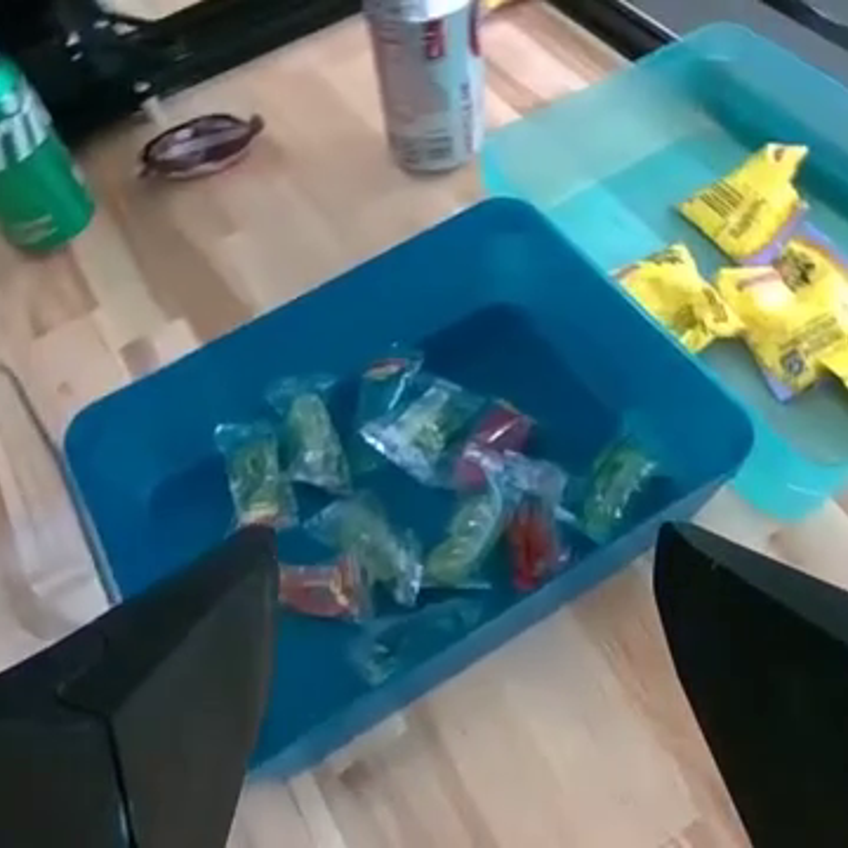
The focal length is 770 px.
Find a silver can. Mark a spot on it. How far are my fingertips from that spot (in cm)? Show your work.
Where the fingertips would meet: pixel (479, 554), depth ~ 10.9 cm
Silver can: pixel (422, 85), depth ~ 44.9 cm
Ahead = object depth - fingertip depth = 44.9 - 10.9 = 34.0 cm
Right of the fingertips ~ 0.0 cm
Down from the fingertips ~ -21.8 cm
Distance = sqrt(ahead**2 + right**2 + down**2) = sqrt(34.0**2 + 0.0**2 + (-21.8)**2) = 40.4 cm
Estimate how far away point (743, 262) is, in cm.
42.7
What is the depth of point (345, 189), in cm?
51.2
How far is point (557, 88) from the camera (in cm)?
53.9
